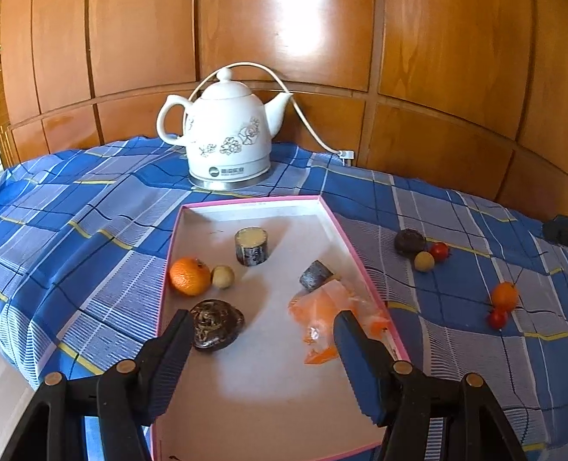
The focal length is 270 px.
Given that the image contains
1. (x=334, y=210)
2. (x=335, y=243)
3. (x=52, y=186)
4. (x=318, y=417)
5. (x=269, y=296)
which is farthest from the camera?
(x=52, y=186)

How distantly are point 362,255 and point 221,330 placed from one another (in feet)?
0.62

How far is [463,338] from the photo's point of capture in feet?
0.72

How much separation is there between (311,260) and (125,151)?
59.3cm

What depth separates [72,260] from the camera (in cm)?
24.2

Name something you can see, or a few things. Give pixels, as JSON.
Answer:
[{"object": "bag", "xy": [330, 316]}]

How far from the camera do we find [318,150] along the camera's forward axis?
576 millimetres

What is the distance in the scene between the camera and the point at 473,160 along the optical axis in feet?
1.59

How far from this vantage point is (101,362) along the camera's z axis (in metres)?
0.17

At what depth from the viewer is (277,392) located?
17.4cm

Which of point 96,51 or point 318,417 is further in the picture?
point 96,51

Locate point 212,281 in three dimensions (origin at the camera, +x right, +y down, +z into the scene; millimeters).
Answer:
(-68, 48, 244)

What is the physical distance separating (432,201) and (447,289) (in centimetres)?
23.7

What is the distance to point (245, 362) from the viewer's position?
0.19 m

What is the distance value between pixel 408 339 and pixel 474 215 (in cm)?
37.7

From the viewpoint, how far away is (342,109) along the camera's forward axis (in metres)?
0.51

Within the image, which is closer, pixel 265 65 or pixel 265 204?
pixel 265 204

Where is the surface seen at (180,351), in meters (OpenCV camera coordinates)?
(-0.039, 0.046, 0.087)
